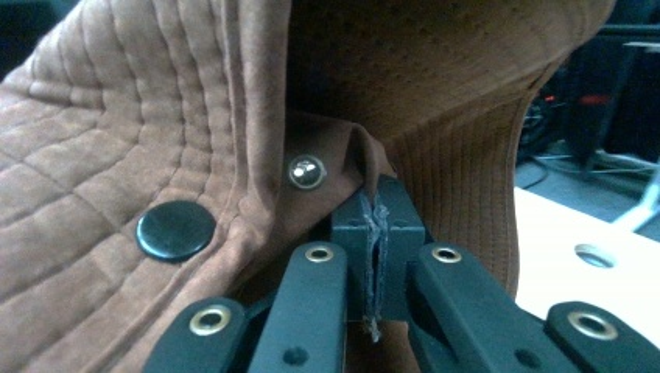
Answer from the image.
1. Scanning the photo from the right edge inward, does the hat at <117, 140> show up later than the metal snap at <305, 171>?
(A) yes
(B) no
(A)
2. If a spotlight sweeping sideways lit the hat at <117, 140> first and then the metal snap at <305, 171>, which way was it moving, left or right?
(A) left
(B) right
(B)
